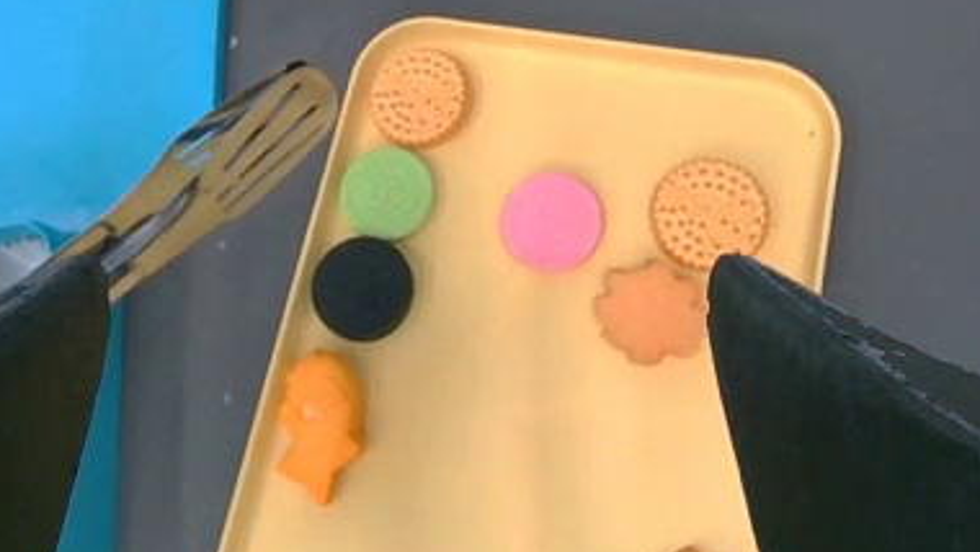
Prompt: Swiping the orange cookie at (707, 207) toward the gripper: left or right, from the camera's view?
Options: right | left
Response: left

Prompt: From the camera's view, which way should the gripper move to get away from the orange cookie: right or left?
Options: right | left
Response: left

